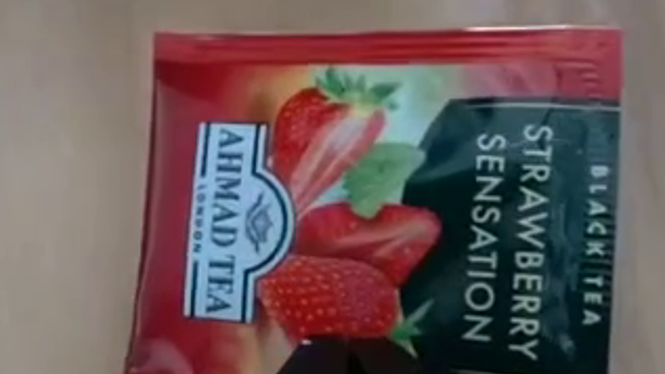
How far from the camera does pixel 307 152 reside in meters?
0.103

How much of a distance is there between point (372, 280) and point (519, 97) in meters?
0.034

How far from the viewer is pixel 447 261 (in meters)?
0.097

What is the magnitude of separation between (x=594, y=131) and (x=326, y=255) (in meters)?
0.042

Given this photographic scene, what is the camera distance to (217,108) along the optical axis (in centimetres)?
10.7

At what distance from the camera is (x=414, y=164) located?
10.1cm

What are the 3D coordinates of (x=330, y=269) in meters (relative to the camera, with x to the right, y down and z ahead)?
(0.000, 0.012, 0.100)

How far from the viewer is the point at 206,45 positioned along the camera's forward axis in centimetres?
11.0

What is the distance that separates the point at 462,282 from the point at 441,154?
19mm

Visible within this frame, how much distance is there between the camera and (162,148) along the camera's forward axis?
0.355 ft

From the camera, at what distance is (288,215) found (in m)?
0.102

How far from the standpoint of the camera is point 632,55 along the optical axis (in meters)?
0.105

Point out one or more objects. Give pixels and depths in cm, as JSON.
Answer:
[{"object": "red strawberry tea sachet", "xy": [370, 211], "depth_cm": 10.0}]

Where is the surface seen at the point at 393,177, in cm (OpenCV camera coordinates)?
(0.9, -0.1, 10.1)
